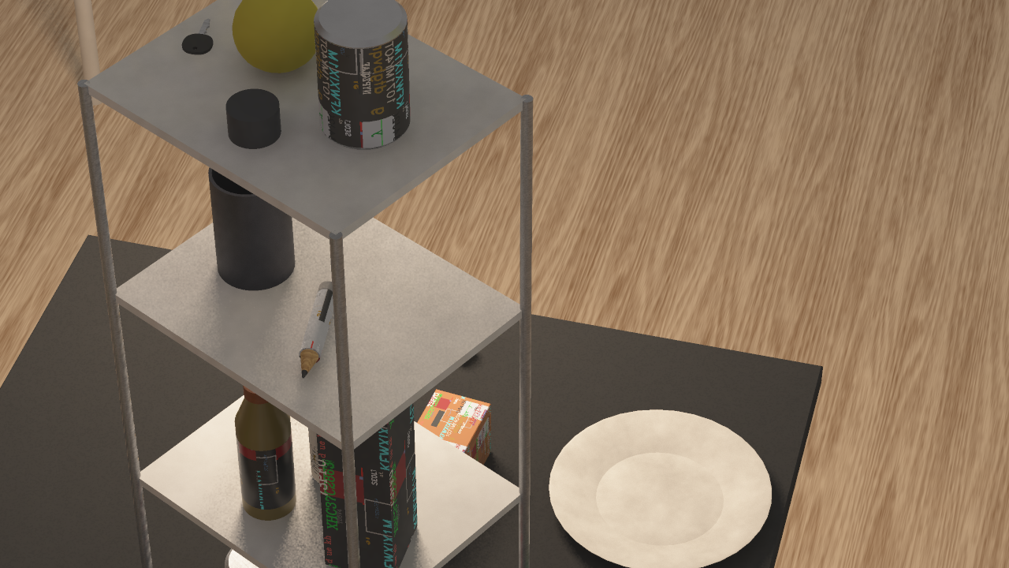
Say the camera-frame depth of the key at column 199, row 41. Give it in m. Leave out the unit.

2.31

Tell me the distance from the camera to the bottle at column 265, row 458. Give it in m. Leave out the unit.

2.49

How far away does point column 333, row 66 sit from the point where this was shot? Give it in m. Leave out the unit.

2.16

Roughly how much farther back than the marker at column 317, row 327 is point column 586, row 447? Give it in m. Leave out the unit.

0.57

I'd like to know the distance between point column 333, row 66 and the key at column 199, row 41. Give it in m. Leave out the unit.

0.20

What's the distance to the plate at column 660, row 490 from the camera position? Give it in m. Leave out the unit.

2.91

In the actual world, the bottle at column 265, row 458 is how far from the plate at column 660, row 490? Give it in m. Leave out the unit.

0.57

